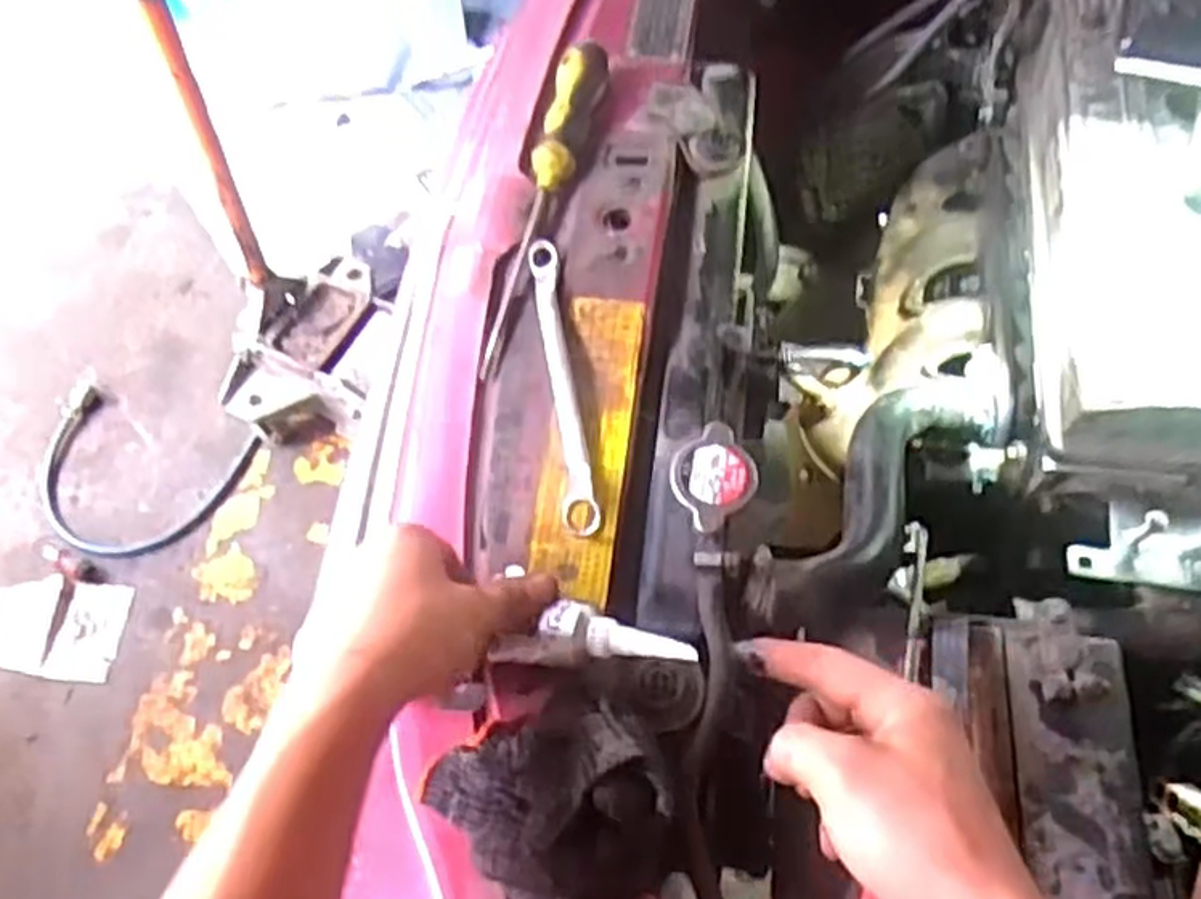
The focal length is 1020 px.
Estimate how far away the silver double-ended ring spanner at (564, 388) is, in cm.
57.3
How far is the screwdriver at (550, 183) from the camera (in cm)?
62.3
